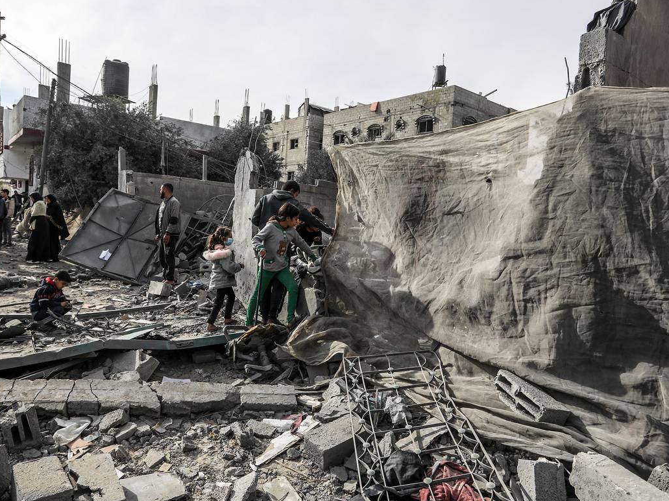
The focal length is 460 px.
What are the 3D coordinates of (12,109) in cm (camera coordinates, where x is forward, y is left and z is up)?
(2545, 1851, 809)

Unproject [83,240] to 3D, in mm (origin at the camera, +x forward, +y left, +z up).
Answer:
(8248, 4626, 180)

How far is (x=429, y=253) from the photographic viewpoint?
166 inches

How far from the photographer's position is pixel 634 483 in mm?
2320

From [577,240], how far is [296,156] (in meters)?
29.3

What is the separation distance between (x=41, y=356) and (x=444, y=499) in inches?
142

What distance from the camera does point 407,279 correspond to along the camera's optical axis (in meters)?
4.32

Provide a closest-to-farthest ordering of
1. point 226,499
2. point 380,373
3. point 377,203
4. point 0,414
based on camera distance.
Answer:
point 226,499 → point 0,414 → point 380,373 → point 377,203

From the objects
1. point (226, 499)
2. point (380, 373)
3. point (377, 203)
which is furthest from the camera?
point (377, 203)

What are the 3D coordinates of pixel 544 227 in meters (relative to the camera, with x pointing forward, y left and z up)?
(3.38, -1.51, 0.16)

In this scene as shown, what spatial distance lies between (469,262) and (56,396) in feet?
11.3

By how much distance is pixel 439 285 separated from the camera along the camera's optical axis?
4.03m

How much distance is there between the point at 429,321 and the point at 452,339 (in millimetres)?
281

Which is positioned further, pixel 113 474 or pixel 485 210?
pixel 485 210

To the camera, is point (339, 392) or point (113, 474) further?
point (339, 392)

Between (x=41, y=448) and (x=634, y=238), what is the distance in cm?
419

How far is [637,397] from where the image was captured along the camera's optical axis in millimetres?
2944

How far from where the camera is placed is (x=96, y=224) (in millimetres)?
8394

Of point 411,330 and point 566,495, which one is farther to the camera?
point 411,330

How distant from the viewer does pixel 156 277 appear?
8218mm

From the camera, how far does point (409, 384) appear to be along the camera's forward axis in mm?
3705

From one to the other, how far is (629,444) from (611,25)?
535 centimetres

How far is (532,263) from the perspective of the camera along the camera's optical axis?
11.1 ft
